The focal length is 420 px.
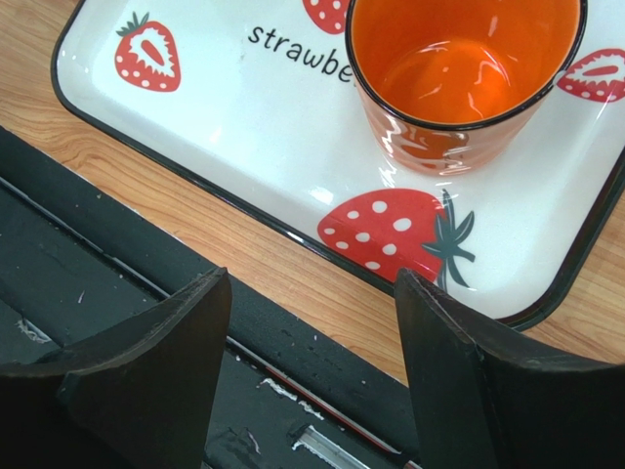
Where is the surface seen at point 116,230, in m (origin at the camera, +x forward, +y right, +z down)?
(0.295, -0.138, -0.003)

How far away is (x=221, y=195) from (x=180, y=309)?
15.3 cm

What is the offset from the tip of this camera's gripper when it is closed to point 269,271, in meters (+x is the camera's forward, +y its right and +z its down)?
(0.108, -0.026, 0.006)

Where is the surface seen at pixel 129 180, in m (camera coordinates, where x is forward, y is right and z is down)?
(0.286, -0.125, -0.037)

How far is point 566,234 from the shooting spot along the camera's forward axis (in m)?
0.214

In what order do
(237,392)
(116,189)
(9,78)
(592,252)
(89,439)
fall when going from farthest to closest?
(9,78) > (116,189) > (237,392) > (592,252) > (89,439)

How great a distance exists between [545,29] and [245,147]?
170 millimetres

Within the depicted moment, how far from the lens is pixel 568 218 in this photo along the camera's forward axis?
215mm

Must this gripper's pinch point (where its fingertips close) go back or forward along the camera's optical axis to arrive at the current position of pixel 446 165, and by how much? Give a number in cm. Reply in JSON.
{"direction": "forward", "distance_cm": 5.8}

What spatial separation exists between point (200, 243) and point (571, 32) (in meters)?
0.218

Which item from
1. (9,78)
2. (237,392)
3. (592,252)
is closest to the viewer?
(592,252)

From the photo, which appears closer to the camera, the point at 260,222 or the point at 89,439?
the point at 89,439

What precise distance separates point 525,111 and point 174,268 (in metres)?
0.229

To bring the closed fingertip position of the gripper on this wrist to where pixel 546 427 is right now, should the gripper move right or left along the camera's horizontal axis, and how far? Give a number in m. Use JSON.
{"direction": "right", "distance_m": 0.031}

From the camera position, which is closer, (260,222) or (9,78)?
(260,222)

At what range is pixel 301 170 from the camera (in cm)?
25.6

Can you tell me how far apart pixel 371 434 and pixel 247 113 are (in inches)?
8.26

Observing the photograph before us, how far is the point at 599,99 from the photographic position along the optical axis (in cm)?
22.4

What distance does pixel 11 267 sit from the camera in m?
0.294

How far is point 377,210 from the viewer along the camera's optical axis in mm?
243

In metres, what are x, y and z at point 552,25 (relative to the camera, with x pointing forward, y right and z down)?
(0.165, 0.095, -0.083)

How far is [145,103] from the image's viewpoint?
0.286m

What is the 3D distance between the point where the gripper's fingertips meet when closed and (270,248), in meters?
0.112

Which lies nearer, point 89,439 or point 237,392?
point 89,439

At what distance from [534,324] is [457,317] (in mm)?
135

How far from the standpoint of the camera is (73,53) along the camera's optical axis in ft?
0.957

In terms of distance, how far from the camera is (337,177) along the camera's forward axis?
0.822 feet
